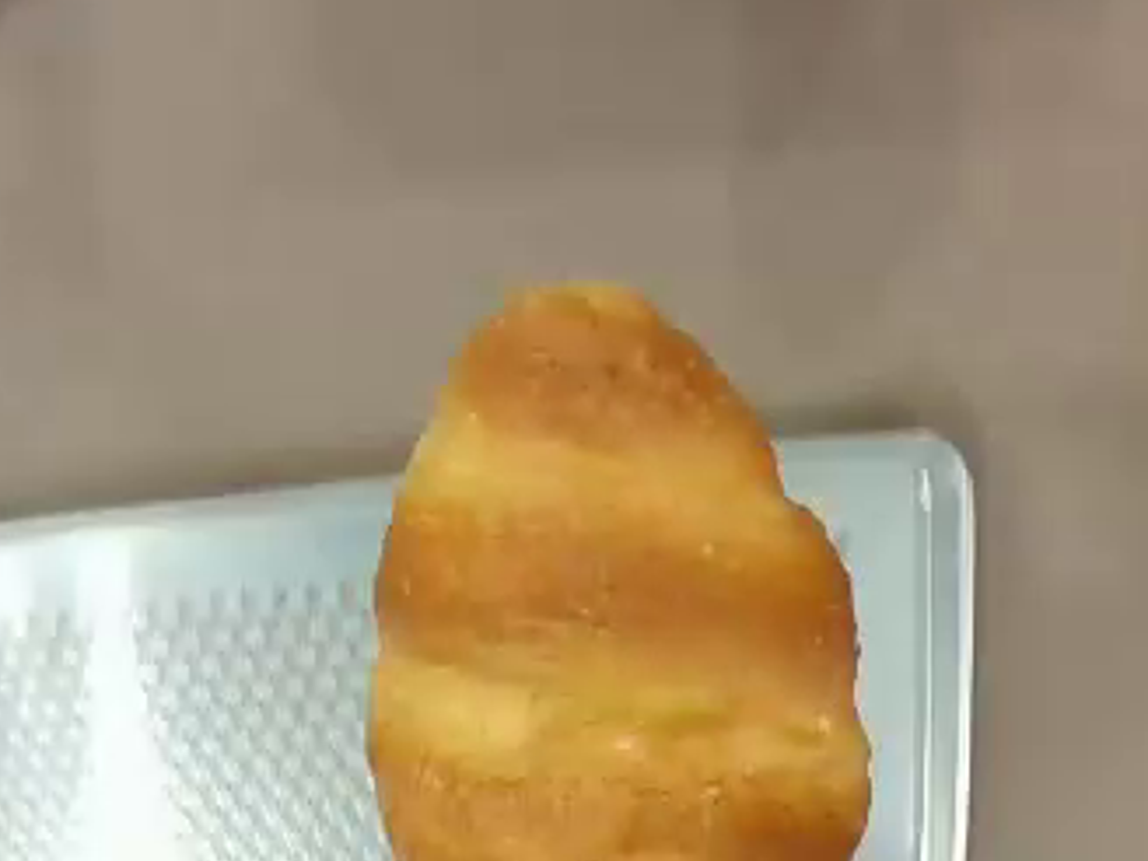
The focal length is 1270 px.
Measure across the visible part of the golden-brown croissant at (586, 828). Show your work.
Real size ≈ 4.3 cm
Edges: (393, 850), (869, 796)
Size in the image = sqrt((869 - 393)^2 + (850 - 796)^2) = 479 px
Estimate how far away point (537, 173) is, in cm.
28.0
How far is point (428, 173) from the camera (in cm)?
27.8
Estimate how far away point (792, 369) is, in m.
0.299
